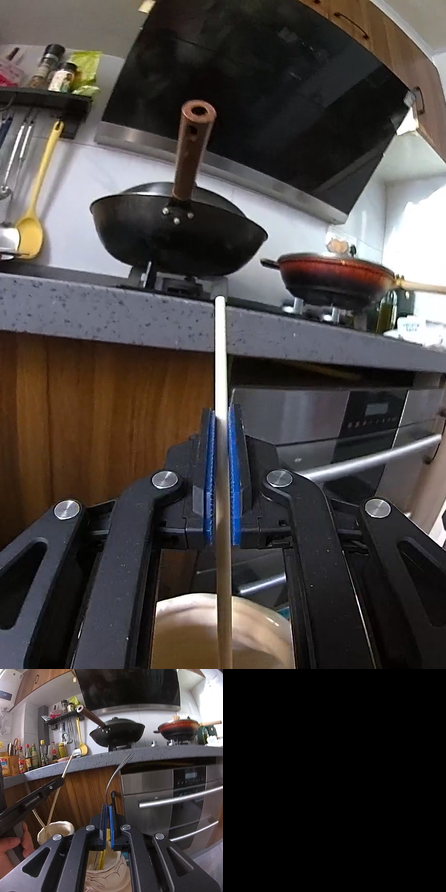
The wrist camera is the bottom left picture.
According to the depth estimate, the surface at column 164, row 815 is 387 mm from the camera.
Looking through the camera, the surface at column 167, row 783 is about 358 mm away.
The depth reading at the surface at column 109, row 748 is 588 mm.
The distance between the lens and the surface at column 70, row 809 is 424 mm.
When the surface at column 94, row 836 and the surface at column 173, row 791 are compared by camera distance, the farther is the surface at column 173, row 791.
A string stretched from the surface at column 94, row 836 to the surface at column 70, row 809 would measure 400 mm.
